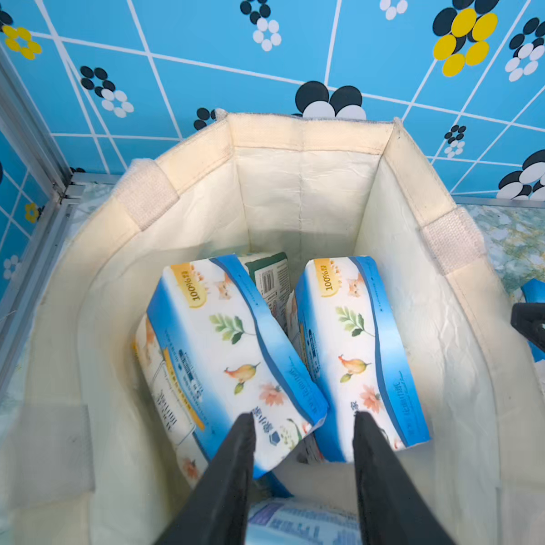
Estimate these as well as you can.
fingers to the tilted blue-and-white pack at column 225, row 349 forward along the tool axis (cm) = 8.6
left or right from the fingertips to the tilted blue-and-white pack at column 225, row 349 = left
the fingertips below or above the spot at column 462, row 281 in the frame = below
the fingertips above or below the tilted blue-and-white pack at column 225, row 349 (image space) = below
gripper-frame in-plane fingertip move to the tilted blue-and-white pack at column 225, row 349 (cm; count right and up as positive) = -4.6, -4.9
